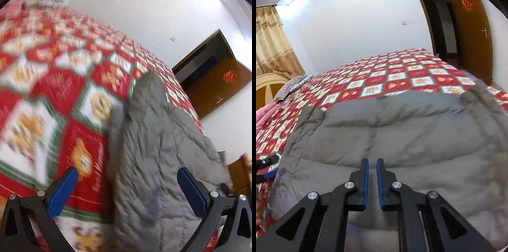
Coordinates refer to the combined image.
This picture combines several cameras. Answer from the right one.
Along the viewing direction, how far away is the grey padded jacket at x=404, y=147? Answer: 0.169 metres
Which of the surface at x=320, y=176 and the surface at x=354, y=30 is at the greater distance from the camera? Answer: the surface at x=354, y=30
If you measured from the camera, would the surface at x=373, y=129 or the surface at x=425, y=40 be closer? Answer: the surface at x=373, y=129
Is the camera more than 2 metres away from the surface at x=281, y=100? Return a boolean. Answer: false
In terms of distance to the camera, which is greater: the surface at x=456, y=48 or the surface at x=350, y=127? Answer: the surface at x=456, y=48
